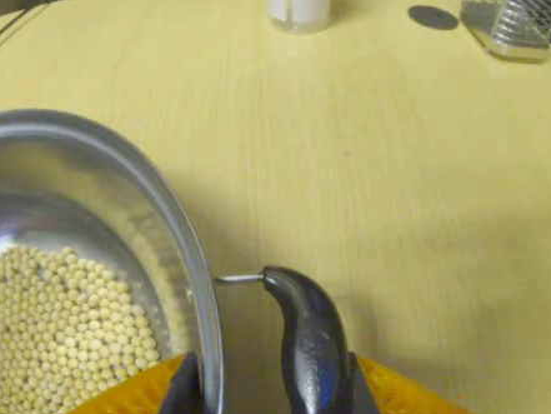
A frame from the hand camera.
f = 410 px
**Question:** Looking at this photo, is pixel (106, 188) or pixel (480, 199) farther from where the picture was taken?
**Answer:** Ranking pixel (106, 188) and pixel (480, 199) by depth, the farther comes out as pixel (480, 199).

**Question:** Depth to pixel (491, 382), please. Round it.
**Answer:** Measured from the camera, pixel (491, 382) is 18 cm away.

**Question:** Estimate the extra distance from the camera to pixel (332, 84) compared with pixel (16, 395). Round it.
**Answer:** The range offset of pixel (332, 84) beyond pixel (16, 395) is 14 cm.

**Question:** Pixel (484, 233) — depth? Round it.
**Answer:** The camera is separated from pixel (484, 233) by 23 cm.

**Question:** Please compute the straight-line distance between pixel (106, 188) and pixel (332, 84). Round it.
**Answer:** From pixel (106, 188) to pixel (332, 84) it is 21 cm.

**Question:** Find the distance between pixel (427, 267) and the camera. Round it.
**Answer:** From the look of it, pixel (427, 267) is 22 cm from the camera.

